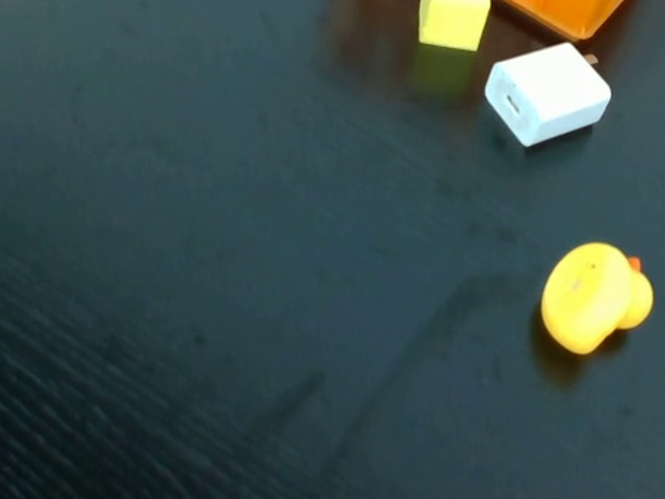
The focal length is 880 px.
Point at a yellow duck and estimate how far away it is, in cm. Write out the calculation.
Pixel: (594, 296)
Edge pixels: (568, 253), (613, 330)
Size in pixels = √((613 - 568)² + (330 - 253)²) = 89 px
Real size ≈ 4.1 cm
Distance = focal length × real size / size in pixels = 880 × 4.1 / 89 = 40.5 cm
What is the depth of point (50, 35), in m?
0.456
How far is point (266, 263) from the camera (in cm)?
39.9
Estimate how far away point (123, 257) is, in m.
0.385
